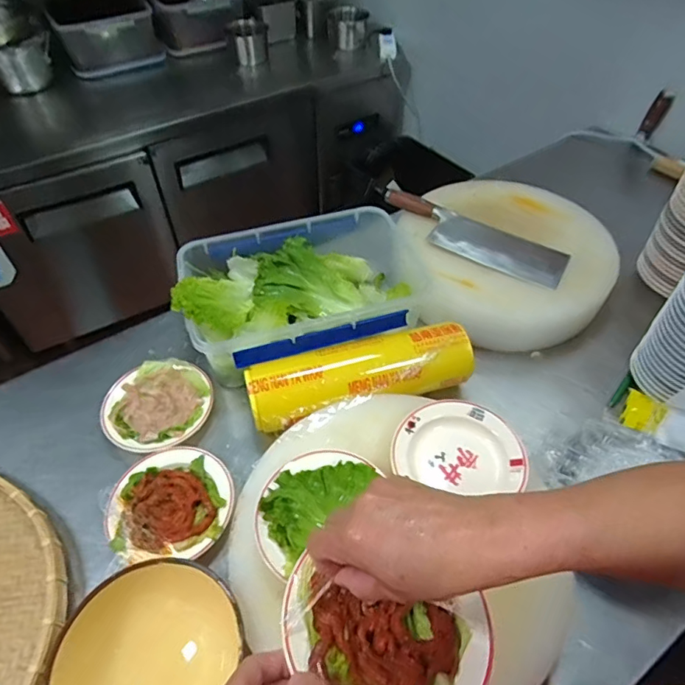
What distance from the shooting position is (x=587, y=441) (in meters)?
0.645

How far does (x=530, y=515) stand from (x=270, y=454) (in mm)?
378

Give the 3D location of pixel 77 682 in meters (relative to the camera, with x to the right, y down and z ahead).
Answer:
(-0.245, 0.314, 0.458)

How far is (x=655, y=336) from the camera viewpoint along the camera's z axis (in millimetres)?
689

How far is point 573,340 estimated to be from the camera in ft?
2.796

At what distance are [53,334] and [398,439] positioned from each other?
1.454 meters

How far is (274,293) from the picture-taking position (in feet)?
2.595

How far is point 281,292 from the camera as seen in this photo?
79.1 centimetres

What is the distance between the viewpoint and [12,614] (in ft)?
1.855

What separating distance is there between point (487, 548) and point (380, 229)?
0.696m

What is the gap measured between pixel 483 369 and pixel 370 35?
139.1cm

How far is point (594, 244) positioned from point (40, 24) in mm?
1412

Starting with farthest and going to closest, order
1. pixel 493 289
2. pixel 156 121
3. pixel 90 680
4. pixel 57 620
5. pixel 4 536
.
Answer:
pixel 156 121
pixel 493 289
pixel 4 536
pixel 57 620
pixel 90 680

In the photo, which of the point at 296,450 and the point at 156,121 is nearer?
the point at 296,450

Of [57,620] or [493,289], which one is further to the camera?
[493,289]

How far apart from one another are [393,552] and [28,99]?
5.301 ft

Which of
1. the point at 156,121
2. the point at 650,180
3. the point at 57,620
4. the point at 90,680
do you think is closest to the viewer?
the point at 90,680

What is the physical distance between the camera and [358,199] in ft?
6.780

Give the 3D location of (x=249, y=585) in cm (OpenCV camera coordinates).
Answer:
(-9.8, 25.7, 52.2)

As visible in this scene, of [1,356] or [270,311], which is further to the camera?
[1,356]

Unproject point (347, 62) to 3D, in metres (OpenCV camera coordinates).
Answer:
(0.017, -0.984, 1.744)

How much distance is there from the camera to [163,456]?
0.669 metres

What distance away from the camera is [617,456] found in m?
0.608
